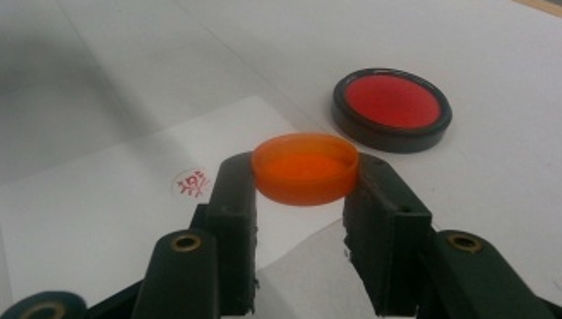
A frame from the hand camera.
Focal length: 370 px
| the point at x=475, y=244 camera range (mm) | 69 |
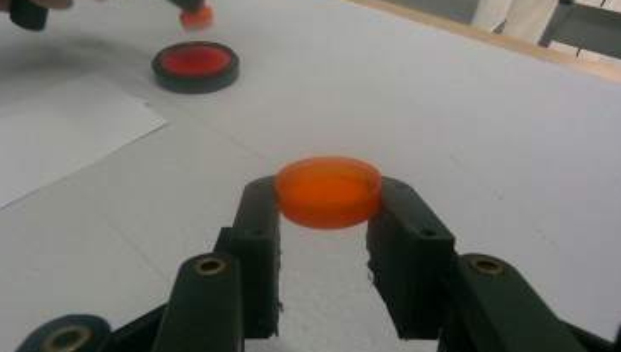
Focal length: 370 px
| the point at x=96, y=233 camera range (mm) | 179 |
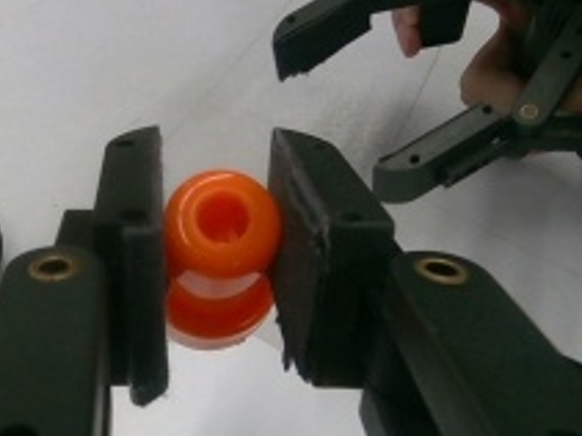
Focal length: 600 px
| the point at x=202, y=393 camera range (mm) | 197 |
